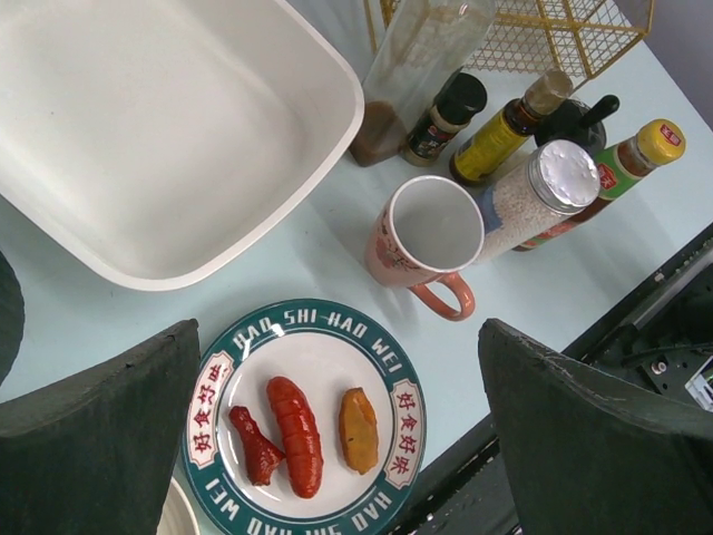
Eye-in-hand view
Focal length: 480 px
- How far and in which direction is the red sausage from the gripper's fingertips? Give it as x, y, z in centimetres using camera axes x right, y down, z forward.
= (-3.5, 11.0, 21.9)
